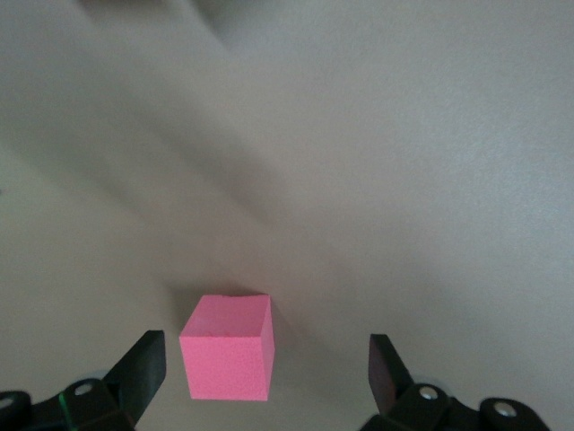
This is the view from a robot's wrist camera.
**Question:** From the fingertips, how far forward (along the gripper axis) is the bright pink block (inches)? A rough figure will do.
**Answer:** 3 inches

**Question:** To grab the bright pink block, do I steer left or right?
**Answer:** left

